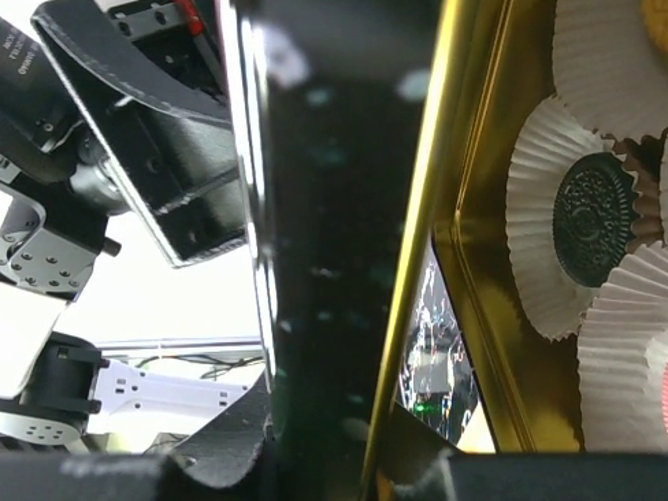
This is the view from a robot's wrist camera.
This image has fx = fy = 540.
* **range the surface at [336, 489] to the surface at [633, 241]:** 12.3 centimeters
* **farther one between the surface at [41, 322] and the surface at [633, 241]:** the surface at [41, 322]
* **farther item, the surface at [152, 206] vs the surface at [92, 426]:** the surface at [92, 426]
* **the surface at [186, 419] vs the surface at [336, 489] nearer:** the surface at [336, 489]
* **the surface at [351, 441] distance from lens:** 7.4 centimeters
